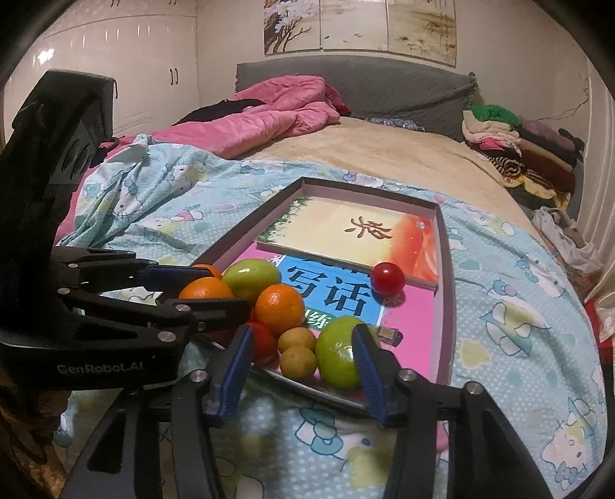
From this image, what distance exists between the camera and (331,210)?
12.39 inches

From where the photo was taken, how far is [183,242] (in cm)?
26.5

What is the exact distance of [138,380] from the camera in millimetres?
62

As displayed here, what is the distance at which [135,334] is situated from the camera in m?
0.07

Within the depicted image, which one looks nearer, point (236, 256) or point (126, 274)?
point (126, 274)

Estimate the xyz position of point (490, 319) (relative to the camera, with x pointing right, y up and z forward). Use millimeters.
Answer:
(177, -49, 170)

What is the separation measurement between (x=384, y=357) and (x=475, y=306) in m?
0.17

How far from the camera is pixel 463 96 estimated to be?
1.12 meters

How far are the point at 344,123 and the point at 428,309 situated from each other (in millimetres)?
1424

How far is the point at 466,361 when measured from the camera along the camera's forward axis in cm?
14.8

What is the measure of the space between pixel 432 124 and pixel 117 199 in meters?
1.96

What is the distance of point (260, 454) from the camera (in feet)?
0.38

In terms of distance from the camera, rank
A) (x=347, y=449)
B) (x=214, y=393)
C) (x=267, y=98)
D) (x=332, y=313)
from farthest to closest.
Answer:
(x=267, y=98)
(x=332, y=313)
(x=347, y=449)
(x=214, y=393)

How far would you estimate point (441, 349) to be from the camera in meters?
0.15

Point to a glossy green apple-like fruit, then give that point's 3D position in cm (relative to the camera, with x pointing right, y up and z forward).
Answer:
(340,355), at (2.0, -5.0, 12.9)

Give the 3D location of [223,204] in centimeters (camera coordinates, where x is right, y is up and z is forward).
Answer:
(-12.7, 10.1, 34.2)

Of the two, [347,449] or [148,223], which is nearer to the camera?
[347,449]

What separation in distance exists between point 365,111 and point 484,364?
6.404 ft
